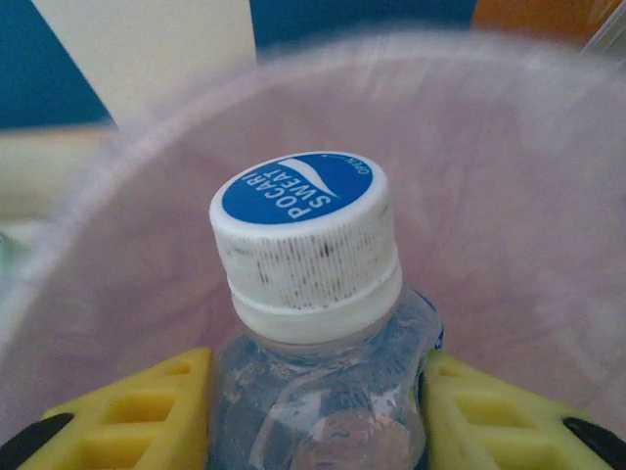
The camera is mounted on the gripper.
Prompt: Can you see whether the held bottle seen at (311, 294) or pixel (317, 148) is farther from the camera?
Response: pixel (317, 148)

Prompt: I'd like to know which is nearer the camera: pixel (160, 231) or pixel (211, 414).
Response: pixel (211, 414)

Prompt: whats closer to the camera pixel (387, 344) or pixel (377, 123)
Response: pixel (387, 344)

